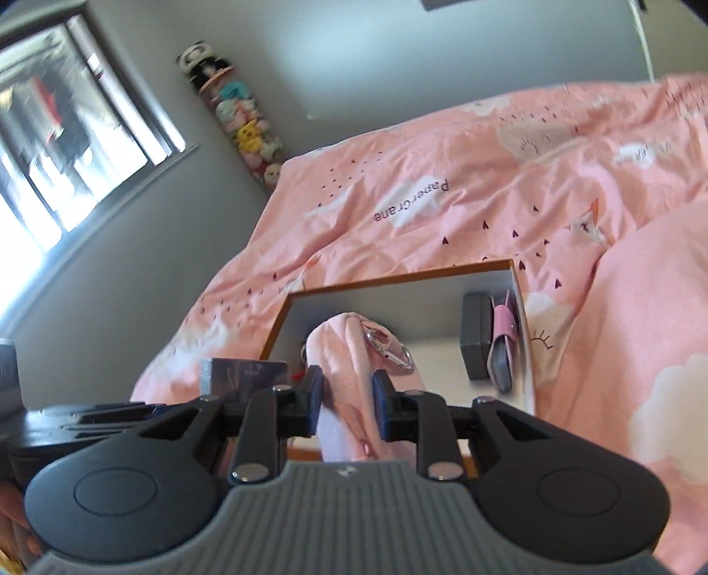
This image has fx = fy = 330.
(1) More than 600 millimeters between the camera and the spot at (476, 336)? Answer yes or no.
Solution: no
(2) Depth estimate for point (457, 75), please. Answer in millimetres.
Solution: 1445
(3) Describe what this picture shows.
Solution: A black gripper reaches towards an open box holding a pink fabric item and other small things, on a bed with pink patterned bedding beside a window.
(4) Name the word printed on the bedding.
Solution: PaperCrane
(5) Tell me if the spot at (343, 367) is beyond 200 millimeters from the camera. Answer yes or no.
Solution: no
(6) How far from the camera would you say point (436, 355) is in millimetres?
Solution: 430
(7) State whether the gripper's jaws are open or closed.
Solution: The gripper is open, with a gap between its two jaws.
